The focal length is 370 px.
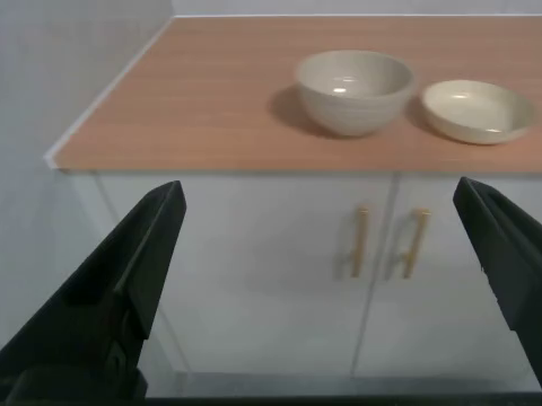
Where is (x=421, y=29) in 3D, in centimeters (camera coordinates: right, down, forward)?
(29.5, -33.9, 70.4)

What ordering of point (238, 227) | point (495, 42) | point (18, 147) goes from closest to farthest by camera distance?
point (18, 147), point (238, 227), point (495, 42)

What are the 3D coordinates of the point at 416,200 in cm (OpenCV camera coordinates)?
(18.8, -0.4, 46.5)

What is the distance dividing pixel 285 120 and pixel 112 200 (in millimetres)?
260

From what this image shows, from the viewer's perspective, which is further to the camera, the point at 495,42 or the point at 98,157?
the point at 495,42

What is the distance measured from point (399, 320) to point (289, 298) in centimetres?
20.9

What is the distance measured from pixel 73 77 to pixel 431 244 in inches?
21.47

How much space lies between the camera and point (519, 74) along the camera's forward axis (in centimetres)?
59.0

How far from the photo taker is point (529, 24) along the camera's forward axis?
0.70 m

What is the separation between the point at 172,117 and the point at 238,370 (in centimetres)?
66.1

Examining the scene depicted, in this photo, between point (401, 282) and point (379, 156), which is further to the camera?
point (401, 282)

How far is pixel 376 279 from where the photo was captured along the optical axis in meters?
0.58

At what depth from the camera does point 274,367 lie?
0.87 m

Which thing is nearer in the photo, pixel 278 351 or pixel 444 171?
pixel 444 171

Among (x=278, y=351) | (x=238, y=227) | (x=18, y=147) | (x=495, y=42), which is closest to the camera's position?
(x=18, y=147)

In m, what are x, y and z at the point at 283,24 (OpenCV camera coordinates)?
(0.027, -0.353, 0.730)

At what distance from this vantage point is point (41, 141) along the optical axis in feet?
1.50

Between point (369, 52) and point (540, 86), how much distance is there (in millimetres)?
295

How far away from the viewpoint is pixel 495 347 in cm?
68.8

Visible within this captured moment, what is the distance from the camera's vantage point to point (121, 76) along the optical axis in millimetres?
609

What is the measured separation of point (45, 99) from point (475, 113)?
56.3 cm

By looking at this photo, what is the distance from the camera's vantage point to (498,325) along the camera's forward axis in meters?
0.63

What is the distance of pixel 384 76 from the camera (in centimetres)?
49.2
